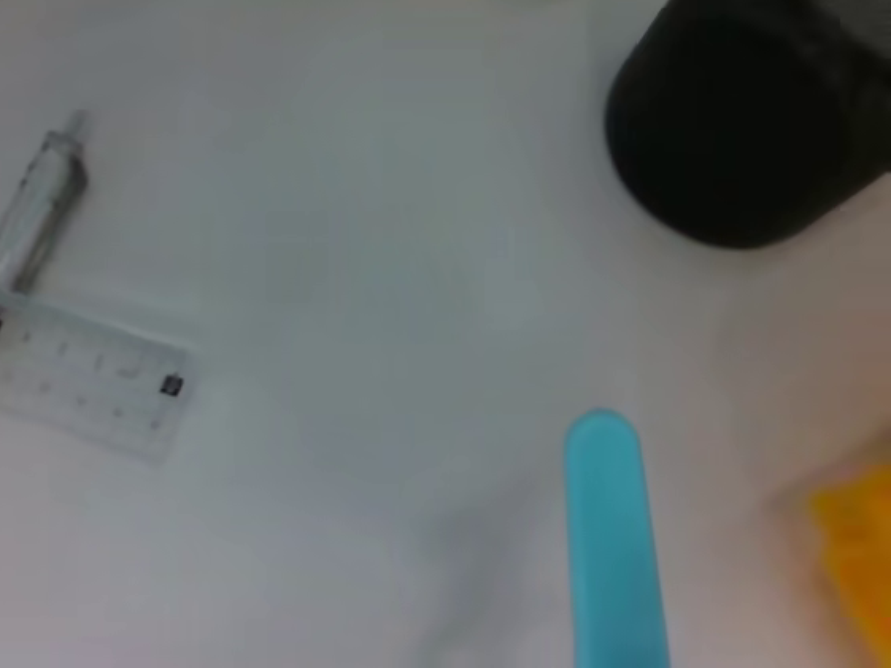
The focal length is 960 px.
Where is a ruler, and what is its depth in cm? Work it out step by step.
Position in the image: (99, 381)
Edges: (4, 410), (39, 302)
Apparent size = √((39 - 4)² + (410 - 302)²) = 114 px
Actual size ≈ 2.9 cm
Depth = focal length × actual size / apparent size = 960 × 2.9 / 114 = 24.4 cm
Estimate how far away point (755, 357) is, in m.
0.29
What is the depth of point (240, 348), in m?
0.27
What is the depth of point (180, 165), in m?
0.28
